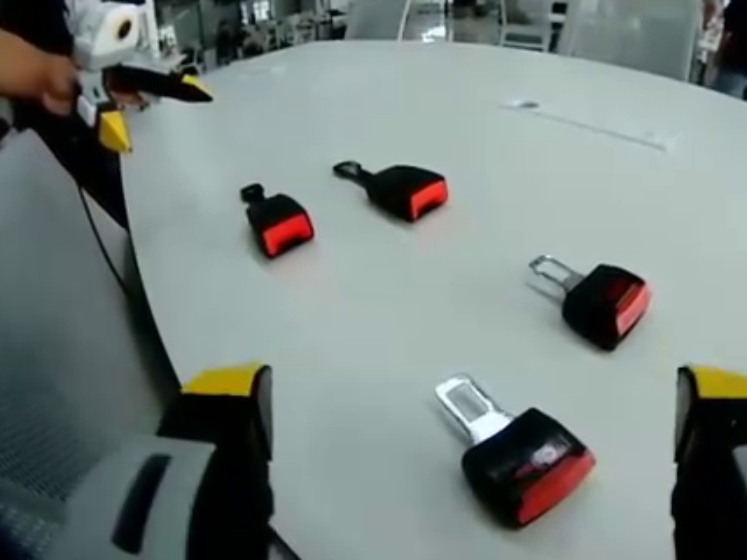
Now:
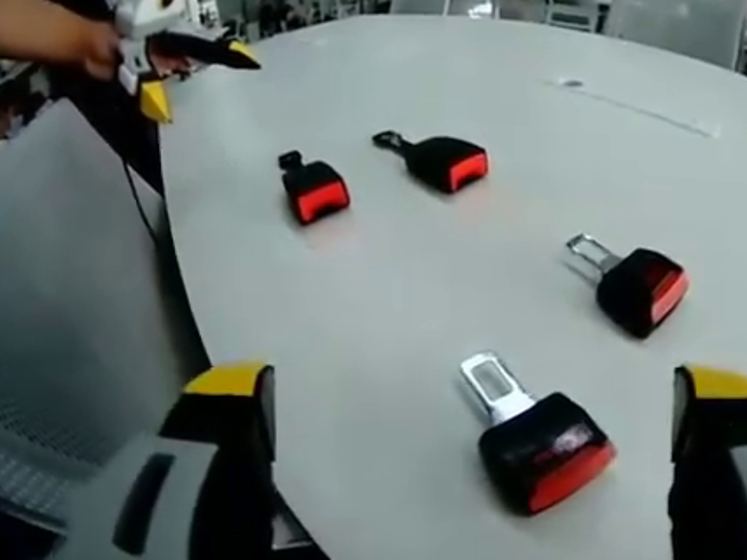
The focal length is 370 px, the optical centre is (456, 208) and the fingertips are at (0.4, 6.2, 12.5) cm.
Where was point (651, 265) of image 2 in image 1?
[614, 279]
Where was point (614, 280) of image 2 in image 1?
[579, 297]
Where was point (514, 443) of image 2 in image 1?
[496, 460]
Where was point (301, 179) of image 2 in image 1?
[265, 212]
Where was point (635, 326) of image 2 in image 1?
[602, 339]
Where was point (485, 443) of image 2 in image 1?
[467, 462]
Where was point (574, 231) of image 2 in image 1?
[536, 253]
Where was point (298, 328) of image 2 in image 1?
[272, 360]
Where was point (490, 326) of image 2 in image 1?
[461, 349]
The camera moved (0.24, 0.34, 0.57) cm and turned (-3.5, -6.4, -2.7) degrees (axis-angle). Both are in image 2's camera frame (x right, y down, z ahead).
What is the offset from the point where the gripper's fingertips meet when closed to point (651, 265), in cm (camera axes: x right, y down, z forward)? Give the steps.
In image 1: (614, 279)
Lens distortion: too large to triangulate
Depth ≈ 20.4 cm
Right of the camera ≈ 12.0 cm
Down from the camera ≈ 3.5 cm
From the fingertips = (right, down, depth) - fingertips = (12.0, 3.5, 20.4) - (0.4, 6.2, 12.5) = (11.6, -2.7, 7.9) cm
Would the fingertips close on that exact spot? no
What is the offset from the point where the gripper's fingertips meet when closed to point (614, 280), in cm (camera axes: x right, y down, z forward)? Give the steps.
In image 1: (579, 297)
Lens distortion: small
With the camera's turn undone = (579, 297) rotated by (3.5, 6.4, 2.7) degrees = (621, 284)
Shift in x = 621 - 614 = 7 px, too small to triangulate
Depth ≈ 20.5 cm
Right of the camera ≈ 9.5 cm
Down from the camera ≈ 4.4 cm
From the fingertips = (right, down, depth) - fingertips = (9.5, 4.4, 20.5) - (0.4, 6.2, 12.5) = (9.1, -1.8, 8.0) cm
Would the fingertips close on that exact spot? no
